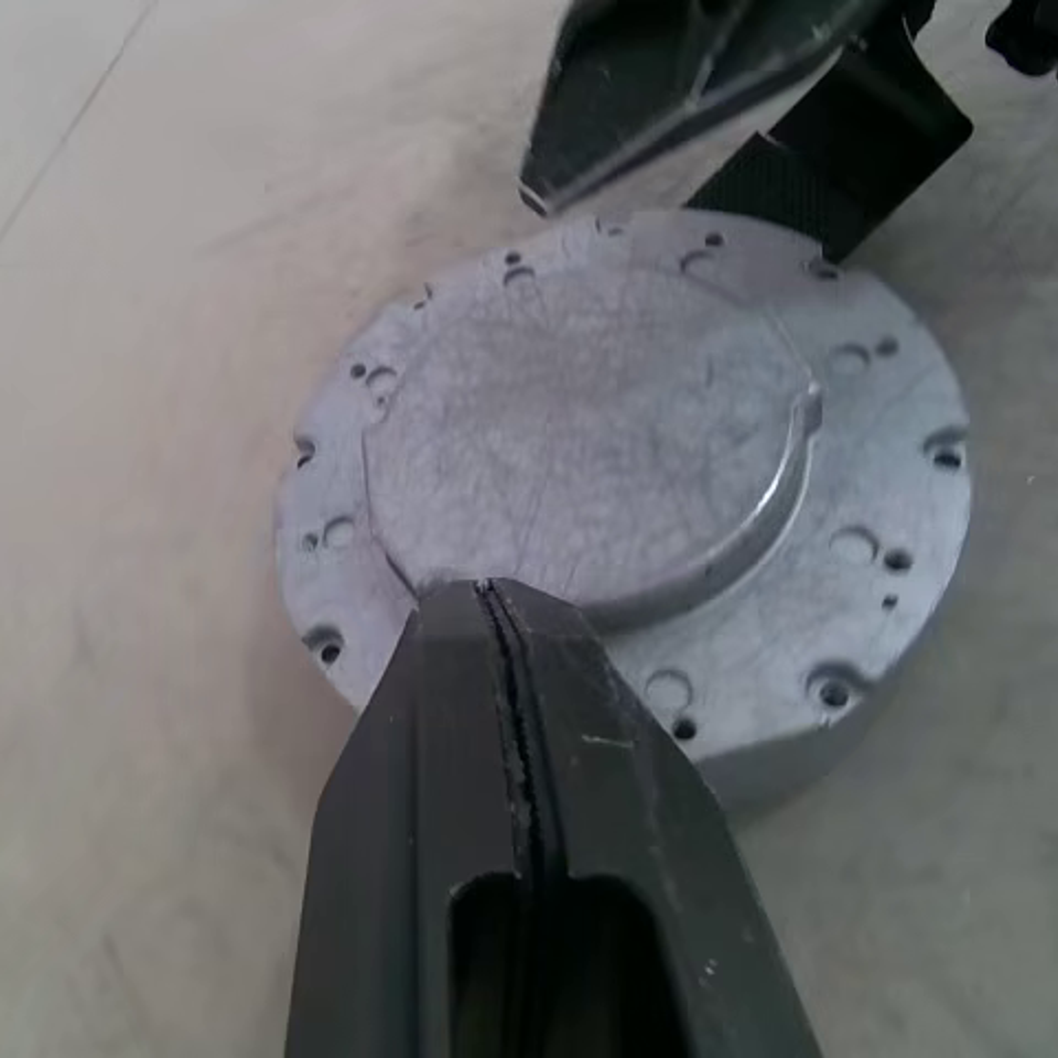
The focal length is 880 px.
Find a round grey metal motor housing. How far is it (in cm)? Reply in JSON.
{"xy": [677, 424], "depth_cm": 11.6}
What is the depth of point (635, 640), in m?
0.108
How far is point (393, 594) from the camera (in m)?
0.120
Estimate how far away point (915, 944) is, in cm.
11.3
